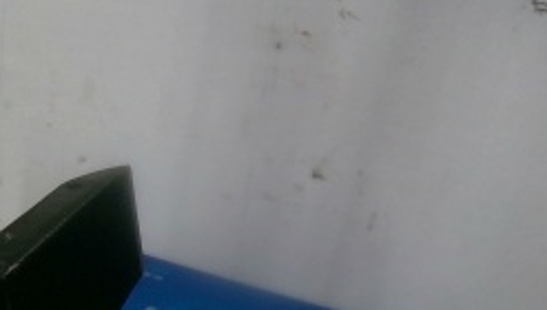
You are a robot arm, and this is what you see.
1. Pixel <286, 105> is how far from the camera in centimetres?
Depth: 27.5 centimeters.
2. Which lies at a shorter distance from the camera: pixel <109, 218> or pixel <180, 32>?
That's pixel <109, 218>.
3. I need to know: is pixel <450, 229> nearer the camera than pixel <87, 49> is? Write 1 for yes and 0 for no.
1
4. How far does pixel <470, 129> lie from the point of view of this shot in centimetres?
Roughly 24.9 centimeters from the viewpoint.
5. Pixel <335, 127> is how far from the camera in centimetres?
26.9 centimeters or so.
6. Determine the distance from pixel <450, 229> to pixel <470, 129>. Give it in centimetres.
Roughly 5.6 centimeters.
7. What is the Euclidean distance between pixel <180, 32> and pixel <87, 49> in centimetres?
I get 6.4 centimeters.
